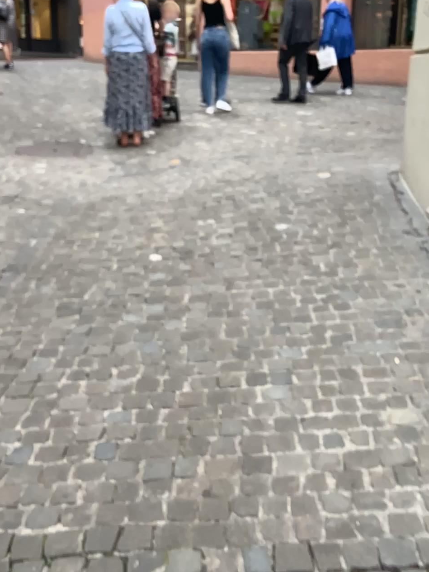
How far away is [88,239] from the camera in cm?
448

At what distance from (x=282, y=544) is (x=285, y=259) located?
215 centimetres

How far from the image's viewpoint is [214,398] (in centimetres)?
264

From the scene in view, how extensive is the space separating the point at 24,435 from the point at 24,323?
95 cm

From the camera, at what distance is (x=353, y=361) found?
9.31 ft

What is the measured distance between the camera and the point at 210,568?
6.13 ft

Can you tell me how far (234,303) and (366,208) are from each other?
1.66 m

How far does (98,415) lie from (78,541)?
0.64 m

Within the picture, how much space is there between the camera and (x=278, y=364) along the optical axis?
2.84m

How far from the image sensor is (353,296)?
3.41 meters

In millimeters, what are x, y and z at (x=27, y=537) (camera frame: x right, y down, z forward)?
(-503, 679, 2009)

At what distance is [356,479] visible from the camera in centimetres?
216

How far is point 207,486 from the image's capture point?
85.6 inches

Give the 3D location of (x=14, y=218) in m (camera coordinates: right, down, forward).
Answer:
(-1.34, -0.45, 4.92)

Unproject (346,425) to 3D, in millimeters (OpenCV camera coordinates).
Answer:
(442, 468, 2428)

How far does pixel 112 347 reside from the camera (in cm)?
308
